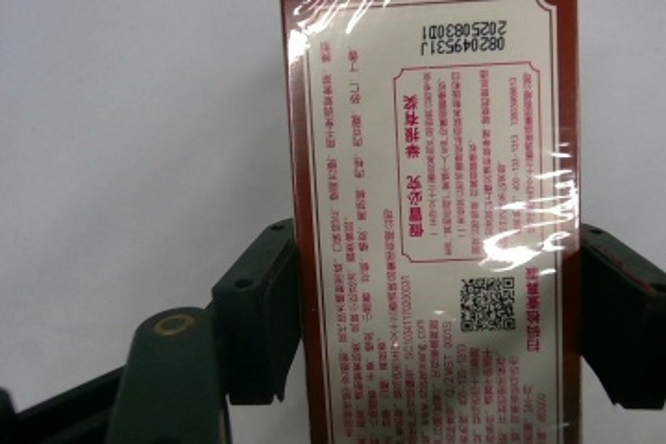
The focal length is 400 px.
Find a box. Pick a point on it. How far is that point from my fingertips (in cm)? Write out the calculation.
Where the fingertips would meet: at (426, 248), depth ≈ 11.4 cm
Box: at (433, 82), depth ≈ 7.1 cm
Ahead = object depth − fingertip depth = 7.1 − 11.4 = -4.3 cm
Right of the fingertips ≈ -0.2 cm
Down from the fingertips ≈ -3.2 cm
Straight-line distance = √(ahead² + right² + down²) = √((-4.3)² + (-0.2)² + (-3.2)²) = 5.4 cm
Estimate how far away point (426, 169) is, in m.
0.07
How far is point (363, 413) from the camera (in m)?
0.08
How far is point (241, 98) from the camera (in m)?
0.12
